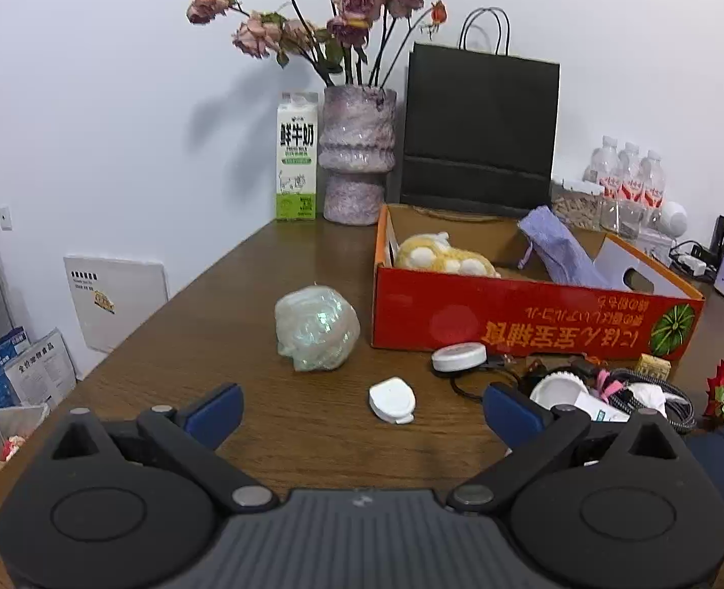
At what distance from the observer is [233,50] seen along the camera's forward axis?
0.645m

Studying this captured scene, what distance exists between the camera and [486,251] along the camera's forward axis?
0.489 m

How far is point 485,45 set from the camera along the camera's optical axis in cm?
58.3

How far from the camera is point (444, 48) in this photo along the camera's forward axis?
518 mm

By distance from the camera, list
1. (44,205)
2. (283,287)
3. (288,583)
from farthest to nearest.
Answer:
(44,205) > (283,287) > (288,583)

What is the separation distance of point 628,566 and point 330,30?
1.944 feet

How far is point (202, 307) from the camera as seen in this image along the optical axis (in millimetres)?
356

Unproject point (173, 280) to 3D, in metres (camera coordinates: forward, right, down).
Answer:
(0.886, -0.483, -0.036)

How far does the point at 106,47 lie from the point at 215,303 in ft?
2.857

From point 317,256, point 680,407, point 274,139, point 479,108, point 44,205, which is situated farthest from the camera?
point 44,205

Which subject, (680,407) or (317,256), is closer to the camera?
(680,407)

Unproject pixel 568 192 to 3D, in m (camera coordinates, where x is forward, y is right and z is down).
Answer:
(0.573, 0.360, -0.177)

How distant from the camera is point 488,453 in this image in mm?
204

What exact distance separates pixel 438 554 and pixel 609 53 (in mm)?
875

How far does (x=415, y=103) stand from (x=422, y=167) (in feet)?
0.354

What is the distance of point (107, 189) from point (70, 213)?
0.631 feet

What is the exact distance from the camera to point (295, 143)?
0.619 m

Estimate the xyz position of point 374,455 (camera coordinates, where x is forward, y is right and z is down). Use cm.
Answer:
(20.3, 0.7, 9.2)

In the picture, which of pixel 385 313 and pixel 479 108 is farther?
pixel 479 108

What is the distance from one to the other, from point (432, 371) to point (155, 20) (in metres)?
0.952

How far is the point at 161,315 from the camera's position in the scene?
0.335m

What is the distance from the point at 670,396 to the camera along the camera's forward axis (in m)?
0.201

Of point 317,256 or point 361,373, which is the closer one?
point 361,373
